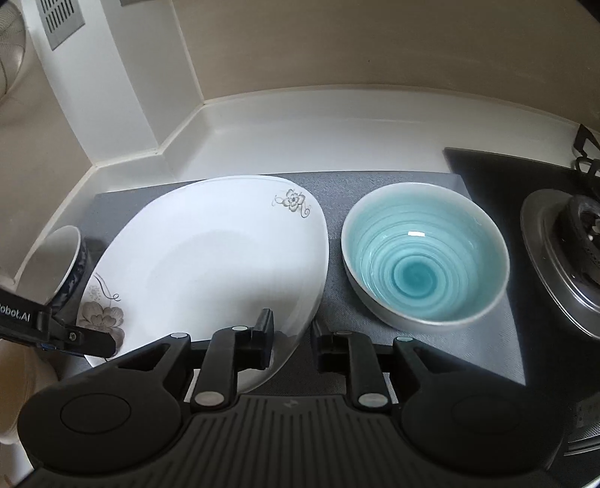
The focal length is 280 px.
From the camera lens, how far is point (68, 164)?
286 mm

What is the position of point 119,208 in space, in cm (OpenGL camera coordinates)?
(-23.1, 5.6, -30.8)

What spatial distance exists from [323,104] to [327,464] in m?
0.415

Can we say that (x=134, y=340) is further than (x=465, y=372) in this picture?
Yes

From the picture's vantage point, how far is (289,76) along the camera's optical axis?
1.139 ft

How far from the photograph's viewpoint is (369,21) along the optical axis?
10.29 inches

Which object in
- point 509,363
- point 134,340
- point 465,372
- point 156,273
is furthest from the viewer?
point 156,273

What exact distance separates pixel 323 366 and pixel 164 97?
1.227ft

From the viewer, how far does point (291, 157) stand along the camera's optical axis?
333mm

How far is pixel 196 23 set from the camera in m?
0.280

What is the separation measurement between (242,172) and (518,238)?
12.53 inches

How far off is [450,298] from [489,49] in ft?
1.182

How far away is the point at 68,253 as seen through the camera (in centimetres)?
23.2

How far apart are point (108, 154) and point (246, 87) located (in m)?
0.230

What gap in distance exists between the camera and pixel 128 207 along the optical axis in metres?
0.308

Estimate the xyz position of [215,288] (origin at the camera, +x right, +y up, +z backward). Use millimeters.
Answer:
(-64, -29, -212)

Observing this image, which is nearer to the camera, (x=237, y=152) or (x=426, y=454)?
(x=426, y=454)

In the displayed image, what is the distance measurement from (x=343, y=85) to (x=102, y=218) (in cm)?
38.1

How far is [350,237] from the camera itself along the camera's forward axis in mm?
185

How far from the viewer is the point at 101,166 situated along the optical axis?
33.1 centimetres

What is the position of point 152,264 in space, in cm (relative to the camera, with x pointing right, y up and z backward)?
(-13.2, -1.1, -23.3)

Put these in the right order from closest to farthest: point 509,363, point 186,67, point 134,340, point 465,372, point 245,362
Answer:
point 465,372, point 245,362, point 509,363, point 134,340, point 186,67

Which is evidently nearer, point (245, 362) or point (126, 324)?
point (245, 362)
